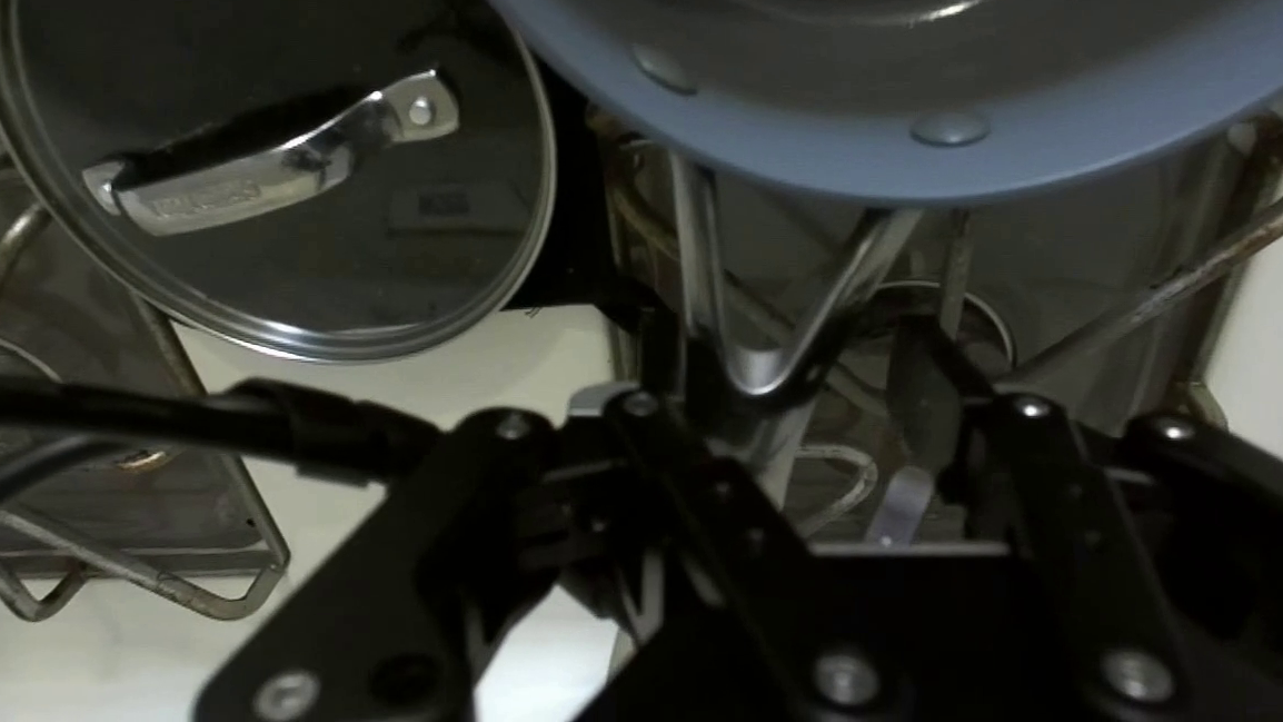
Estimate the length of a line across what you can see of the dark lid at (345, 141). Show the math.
Real span ~ 17.1 cm
Edge pixels: (6, 141), (555, 141)
Span in pixels = 555 - 6 = 549 px
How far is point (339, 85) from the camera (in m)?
0.24
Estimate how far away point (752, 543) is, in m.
0.09
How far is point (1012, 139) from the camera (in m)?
0.15
